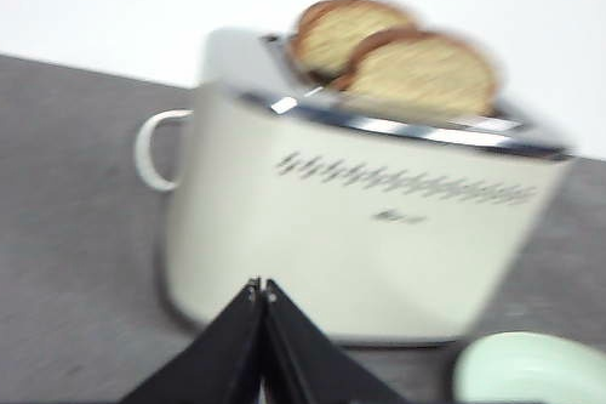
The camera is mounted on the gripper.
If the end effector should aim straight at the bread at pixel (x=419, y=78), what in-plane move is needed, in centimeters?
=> 9.6 centimetres right and 1.6 centimetres up.
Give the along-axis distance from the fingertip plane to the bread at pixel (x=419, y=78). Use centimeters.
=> I'd say 22.1 centimetres.
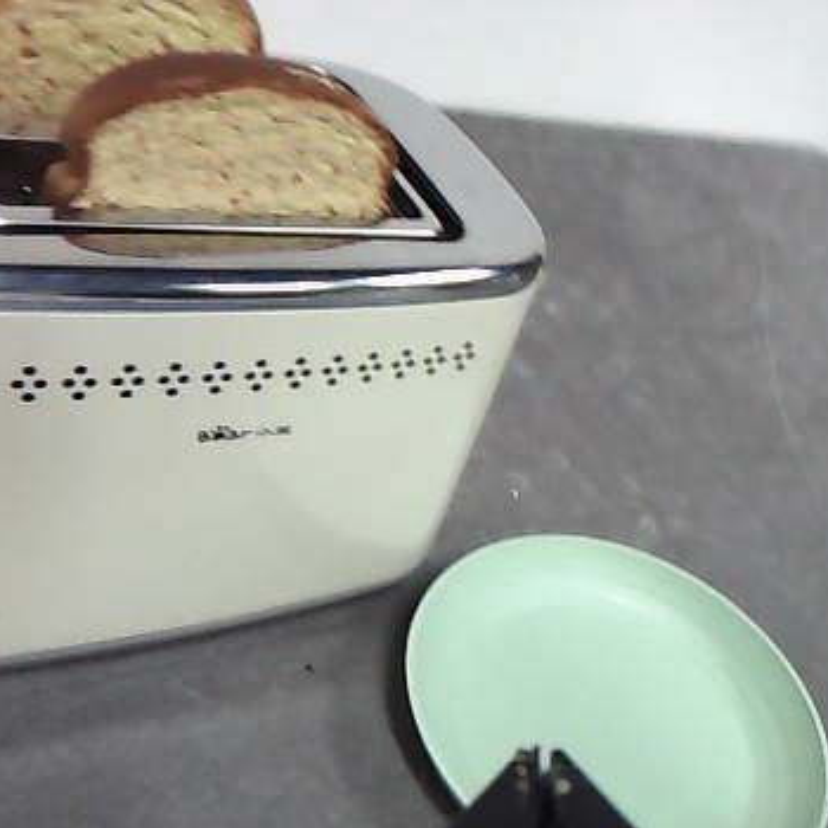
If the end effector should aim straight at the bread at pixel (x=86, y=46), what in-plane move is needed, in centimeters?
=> 14.3 centimetres left and 10.7 centimetres up.
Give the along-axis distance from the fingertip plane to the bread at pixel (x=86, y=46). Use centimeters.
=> I'd say 26.0 centimetres.
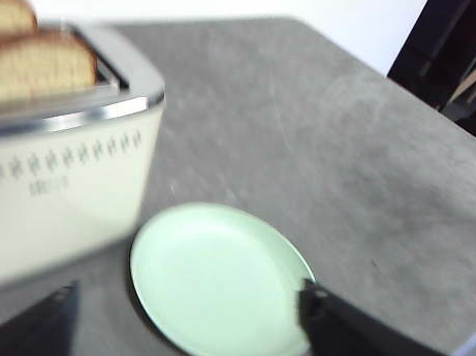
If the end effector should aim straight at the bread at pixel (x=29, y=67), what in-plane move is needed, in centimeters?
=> 11.5 centimetres left and 4.3 centimetres up.
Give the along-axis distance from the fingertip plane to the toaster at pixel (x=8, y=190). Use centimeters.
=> I'd say 22.3 centimetres.
